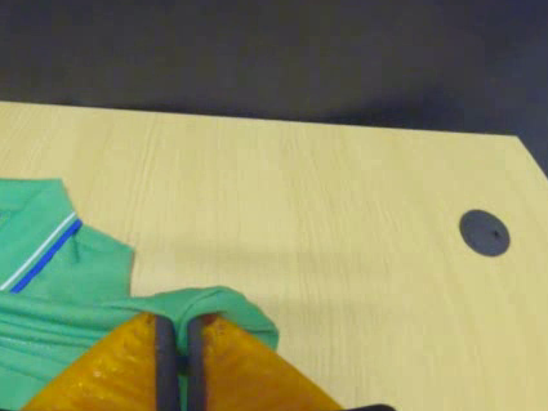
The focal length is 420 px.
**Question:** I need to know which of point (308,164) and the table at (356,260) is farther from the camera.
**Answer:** point (308,164)

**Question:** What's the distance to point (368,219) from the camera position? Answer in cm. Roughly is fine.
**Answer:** 32

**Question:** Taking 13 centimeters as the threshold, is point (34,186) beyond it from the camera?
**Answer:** yes

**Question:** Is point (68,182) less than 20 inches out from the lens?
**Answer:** yes

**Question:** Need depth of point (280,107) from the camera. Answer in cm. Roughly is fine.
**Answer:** 38

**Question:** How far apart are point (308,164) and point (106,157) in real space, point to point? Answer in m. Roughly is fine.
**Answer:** 0.17

